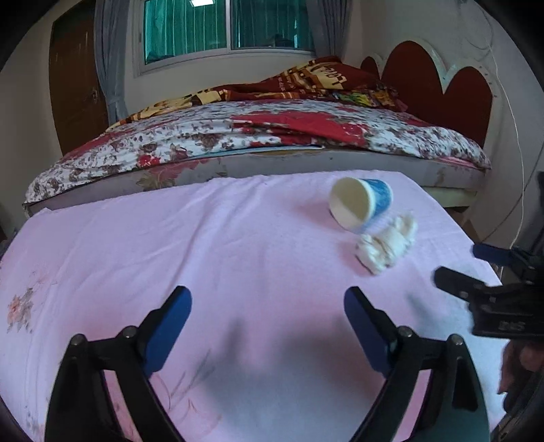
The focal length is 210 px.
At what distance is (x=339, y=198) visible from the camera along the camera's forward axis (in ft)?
0.885

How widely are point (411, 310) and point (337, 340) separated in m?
0.092

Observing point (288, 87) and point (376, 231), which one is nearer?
point (376, 231)

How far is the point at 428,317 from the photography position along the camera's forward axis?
15.8 centimetres

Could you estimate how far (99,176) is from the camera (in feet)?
1.265

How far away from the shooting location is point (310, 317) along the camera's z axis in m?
0.182

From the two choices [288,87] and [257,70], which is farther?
[257,70]

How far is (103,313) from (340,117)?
26.44 inches

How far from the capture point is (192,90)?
4.585 ft

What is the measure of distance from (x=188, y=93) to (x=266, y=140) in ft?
5.049

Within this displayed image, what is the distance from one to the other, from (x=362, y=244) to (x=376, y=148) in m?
0.344

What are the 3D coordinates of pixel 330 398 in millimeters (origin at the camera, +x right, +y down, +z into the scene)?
(52, 133, 120)

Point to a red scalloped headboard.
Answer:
(452, 88)

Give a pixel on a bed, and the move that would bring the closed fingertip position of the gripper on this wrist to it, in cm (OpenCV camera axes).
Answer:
(258, 135), offset (-1.5, -24.4, 28.8)

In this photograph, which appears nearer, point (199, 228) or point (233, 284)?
point (233, 284)

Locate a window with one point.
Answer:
(227,27)

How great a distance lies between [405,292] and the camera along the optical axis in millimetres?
188

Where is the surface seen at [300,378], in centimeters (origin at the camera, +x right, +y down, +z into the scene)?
(2.9, 11.9, 13.8)

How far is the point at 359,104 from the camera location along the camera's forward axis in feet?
3.218

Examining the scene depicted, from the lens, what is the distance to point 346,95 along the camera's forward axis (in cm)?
99.4
